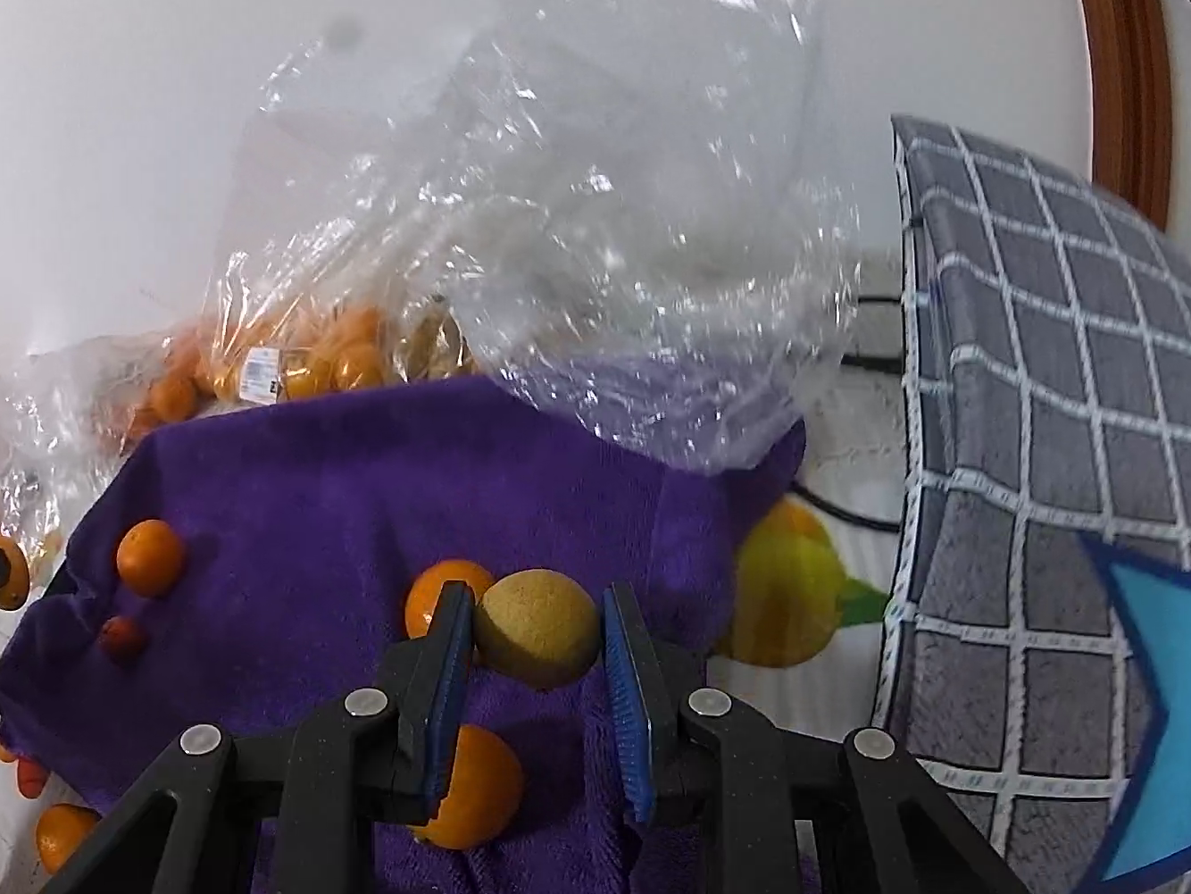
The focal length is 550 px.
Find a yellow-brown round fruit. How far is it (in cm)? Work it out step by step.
Location: (538, 625)
Opposite edges: (515, 678), (563, 575)
Apparent span = √((563 − 515)² + (678 − 575)²) = 114 px
Real span ≈ 2.4 cm
Depth = focal length × real span ÷ apparent span = 550 × 2.4 ÷ 114 = 11.6 cm
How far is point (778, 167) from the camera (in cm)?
14.6
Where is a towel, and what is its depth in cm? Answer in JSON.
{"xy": [311, 513], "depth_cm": 24.4}
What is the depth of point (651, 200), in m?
0.19
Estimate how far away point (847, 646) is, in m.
0.14
